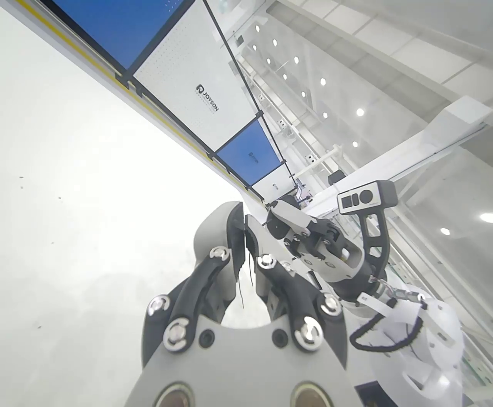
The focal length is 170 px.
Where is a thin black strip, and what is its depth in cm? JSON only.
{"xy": [259, 113], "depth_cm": 189.8}
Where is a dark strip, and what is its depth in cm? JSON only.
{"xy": [178, 13], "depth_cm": 120.4}
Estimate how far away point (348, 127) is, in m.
3.986
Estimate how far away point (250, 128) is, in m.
2.021
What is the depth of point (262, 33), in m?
4.654
